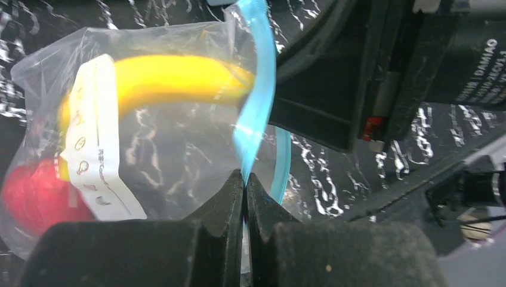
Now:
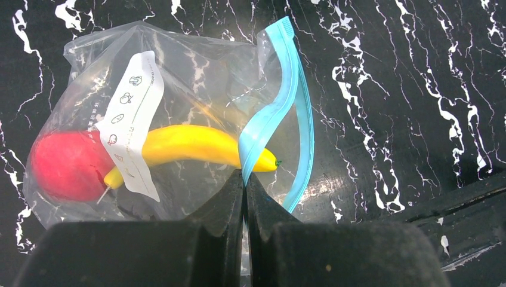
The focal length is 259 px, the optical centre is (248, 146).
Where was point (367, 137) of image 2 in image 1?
[305, 150]
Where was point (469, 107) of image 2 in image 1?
hidden
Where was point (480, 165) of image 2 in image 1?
[398, 167]
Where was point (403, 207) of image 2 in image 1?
[341, 211]
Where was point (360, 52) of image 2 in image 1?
hidden
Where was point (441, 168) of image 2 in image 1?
[368, 173]
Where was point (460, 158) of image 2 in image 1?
[384, 163]
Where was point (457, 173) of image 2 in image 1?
[382, 176]
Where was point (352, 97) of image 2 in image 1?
hidden
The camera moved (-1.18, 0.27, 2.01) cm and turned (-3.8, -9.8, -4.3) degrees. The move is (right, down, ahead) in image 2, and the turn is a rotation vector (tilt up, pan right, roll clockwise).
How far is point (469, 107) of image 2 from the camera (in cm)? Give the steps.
In image 1: hidden, so can't triangulate
Estimated depth ~ 38.3 cm
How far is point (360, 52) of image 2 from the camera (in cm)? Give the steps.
In image 1: hidden, so can't triangulate
Estimated depth ~ 36.1 cm
